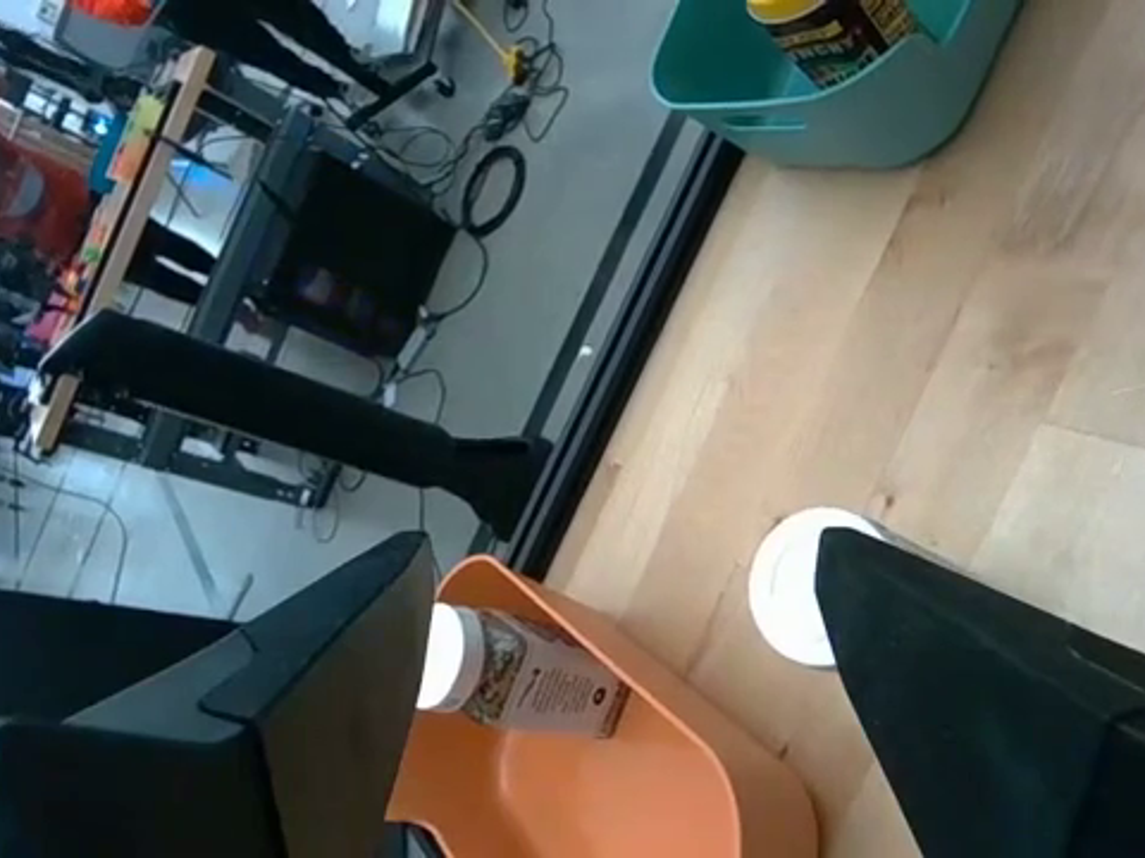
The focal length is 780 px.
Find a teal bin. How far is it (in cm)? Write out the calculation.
Location: (874, 122)
Edge pixels: (654, 84), (981, 84)
Size in pixels = 981 − 654 = 327 px
Physical size ≈ 14.9 cm
Depth = focal length × physical size ÷ size in pixels = 780 × 14.9 ÷ 327 = 35.5 cm
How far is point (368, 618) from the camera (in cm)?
8.4
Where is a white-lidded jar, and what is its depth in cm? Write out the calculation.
Location: (506, 675)
Edge pixels: (514, 728), (535, 623)
Size in pixels = √((535 − 514)² + (728 − 623)²) = 107 px
Physical size ≈ 4.6 cm
Depth = focal length × physical size ÷ size in pixels = 780 × 4.6 ÷ 107 = 33.5 cm
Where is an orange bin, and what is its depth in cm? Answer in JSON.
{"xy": [666, 790], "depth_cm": 35.0}
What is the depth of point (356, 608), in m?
0.081
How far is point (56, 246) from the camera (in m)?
2.811
